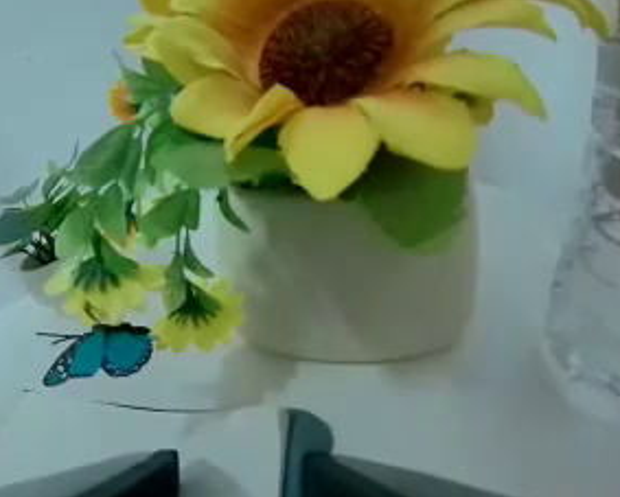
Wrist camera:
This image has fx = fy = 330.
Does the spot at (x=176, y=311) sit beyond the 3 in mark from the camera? yes
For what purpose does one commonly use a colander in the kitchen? A colander is commonly used to drain water from foods such as pasta or washed vegetables.
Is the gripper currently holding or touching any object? No, the gripper does not appear to be holding or touching anything.
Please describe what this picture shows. The picture shows a white pot of artificial-looking flowers on a pale surface, with a butterfly decoration to its left, part of a clear, transparent object at the right edge, and dark gripper jaws at the bottom.
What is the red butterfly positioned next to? The butterfly is blue rather than red, and it is next to the small yellow flowers hanging beside the pot.
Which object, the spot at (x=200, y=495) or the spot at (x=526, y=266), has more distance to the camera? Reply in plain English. Seen from the camera, of the spot at (x=200, y=495) and the spot at (x=526, y=266) the further one is the spot at (x=526, y=266).
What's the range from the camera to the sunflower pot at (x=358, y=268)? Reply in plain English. The depth of the sunflower pot at (x=358, y=268) is 4.7 in.
